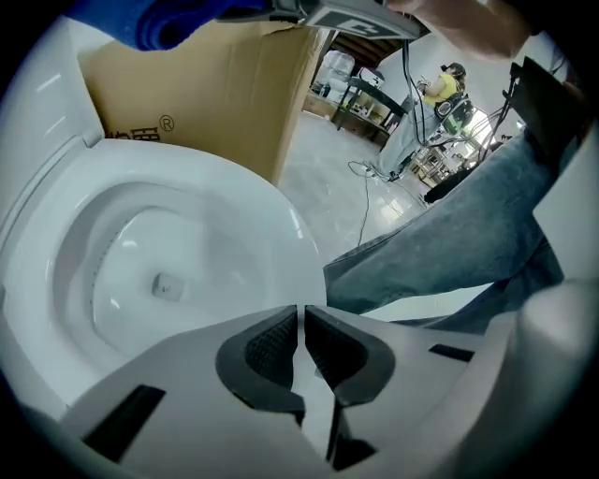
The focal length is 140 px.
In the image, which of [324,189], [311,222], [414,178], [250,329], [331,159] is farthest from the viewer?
[414,178]

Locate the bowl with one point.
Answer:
(160, 281)

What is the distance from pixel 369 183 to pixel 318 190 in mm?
671

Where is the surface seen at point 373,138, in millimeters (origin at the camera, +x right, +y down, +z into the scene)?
(1370, -1832, 2138)

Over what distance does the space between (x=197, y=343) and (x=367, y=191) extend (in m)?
1.457

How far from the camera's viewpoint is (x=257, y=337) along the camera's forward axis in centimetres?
6.6

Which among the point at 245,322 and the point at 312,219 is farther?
the point at 312,219

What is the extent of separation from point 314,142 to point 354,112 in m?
1.262

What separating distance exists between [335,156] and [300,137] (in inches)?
17.93

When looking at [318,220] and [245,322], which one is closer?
[245,322]

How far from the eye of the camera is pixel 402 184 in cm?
165.4

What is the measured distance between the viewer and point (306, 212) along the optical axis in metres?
0.891

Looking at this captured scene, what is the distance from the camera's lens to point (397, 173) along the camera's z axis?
1555 millimetres

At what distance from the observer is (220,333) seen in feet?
0.211

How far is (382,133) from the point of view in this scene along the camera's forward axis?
2.017 metres

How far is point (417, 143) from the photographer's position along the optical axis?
3.746ft

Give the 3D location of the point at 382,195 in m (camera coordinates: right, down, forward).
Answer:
(0.834, -0.422, 1.288)

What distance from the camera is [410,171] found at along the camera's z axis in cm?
216.0
